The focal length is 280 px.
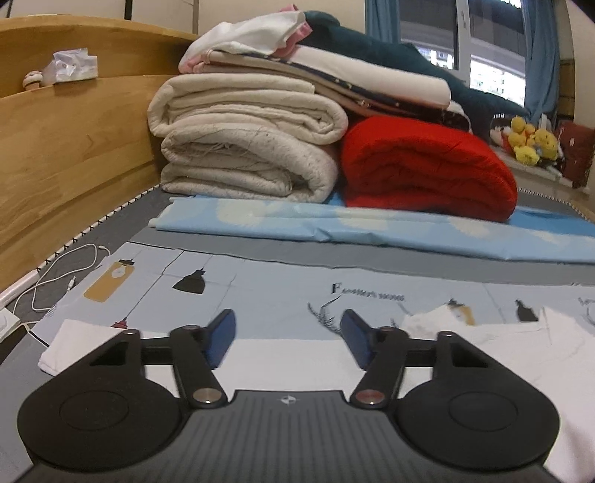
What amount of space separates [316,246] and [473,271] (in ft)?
1.144

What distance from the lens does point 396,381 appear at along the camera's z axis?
2.59 inches

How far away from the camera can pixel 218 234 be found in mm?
610

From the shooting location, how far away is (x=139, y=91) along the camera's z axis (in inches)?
26.73

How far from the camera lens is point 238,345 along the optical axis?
1.135 ft

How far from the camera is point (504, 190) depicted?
2.013 feet

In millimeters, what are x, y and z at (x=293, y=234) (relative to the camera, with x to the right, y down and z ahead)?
(5, -30, 591)

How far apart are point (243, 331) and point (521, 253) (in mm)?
684

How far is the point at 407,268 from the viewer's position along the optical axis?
505 mm

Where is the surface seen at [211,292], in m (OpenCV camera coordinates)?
(-0.130, 0.071, 0.438)

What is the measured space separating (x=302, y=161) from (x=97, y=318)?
1.870 ft

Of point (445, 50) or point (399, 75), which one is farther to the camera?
point (445, 50)

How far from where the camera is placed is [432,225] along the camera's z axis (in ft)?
2.054

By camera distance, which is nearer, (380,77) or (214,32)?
(380,77)

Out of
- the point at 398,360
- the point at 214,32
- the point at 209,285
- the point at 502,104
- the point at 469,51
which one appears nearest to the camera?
the point at 398,360

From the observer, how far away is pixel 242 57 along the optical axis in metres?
0.639

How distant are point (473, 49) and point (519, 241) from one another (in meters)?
1.893
